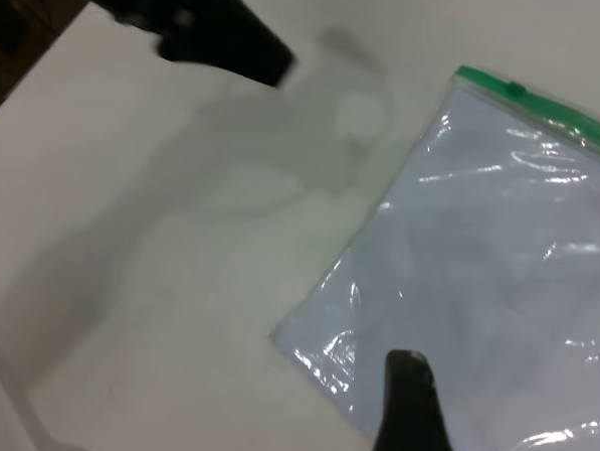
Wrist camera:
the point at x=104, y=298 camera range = 52.1 cm
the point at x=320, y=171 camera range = 47.2 cm
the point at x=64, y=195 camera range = 59.9 cm
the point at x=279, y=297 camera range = 44.3 cm
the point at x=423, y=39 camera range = 47.7 cm
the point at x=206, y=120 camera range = 55.3 cm
